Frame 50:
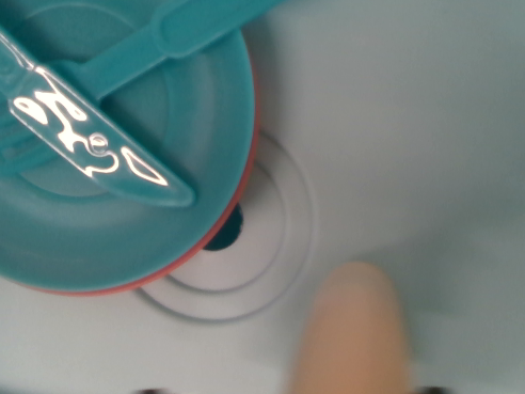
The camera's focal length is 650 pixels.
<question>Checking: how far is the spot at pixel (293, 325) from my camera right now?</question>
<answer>0.184 meters</answer>
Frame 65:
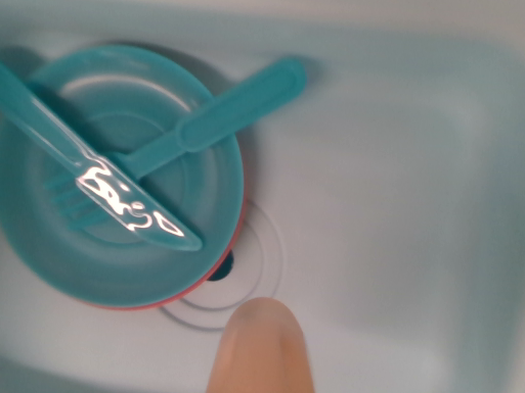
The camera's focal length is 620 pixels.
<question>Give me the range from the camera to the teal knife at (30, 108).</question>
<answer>0.233 meters</answer>
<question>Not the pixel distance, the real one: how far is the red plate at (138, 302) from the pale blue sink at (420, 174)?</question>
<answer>0.119 meters</answer>
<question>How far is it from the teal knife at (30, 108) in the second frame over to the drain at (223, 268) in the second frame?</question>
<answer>0.095 meters</answer>
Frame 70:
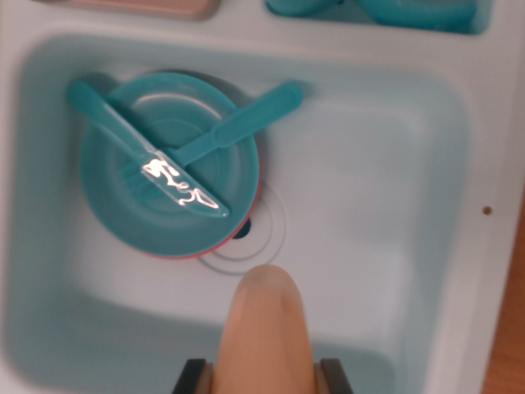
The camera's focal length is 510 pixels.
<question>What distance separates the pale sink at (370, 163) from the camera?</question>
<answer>0.280 meters</answer>
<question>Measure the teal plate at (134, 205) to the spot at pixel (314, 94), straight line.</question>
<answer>0.115 meters</answer>
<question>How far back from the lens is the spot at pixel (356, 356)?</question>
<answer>0.291 meters</answer>
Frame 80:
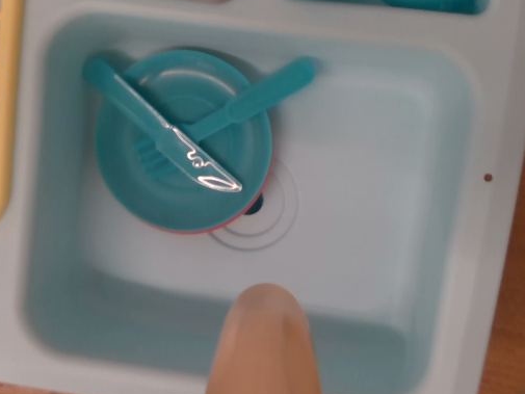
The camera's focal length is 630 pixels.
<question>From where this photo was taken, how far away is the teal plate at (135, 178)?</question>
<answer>0.354 meters</answer>
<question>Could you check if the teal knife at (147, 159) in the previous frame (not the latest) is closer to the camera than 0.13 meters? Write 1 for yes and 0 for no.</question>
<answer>0</answer>
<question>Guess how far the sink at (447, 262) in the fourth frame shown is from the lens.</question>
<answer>0.299 meters</answer>
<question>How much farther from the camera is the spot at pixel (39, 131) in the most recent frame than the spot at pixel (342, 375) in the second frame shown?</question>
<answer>0.059 meters</answer>
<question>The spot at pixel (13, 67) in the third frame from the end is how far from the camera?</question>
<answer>0.240 meters</answer>
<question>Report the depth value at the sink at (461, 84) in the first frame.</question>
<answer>0.169 meters</answer>
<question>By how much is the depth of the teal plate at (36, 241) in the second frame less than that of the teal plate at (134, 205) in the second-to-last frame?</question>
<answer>0.042 meters</answer>
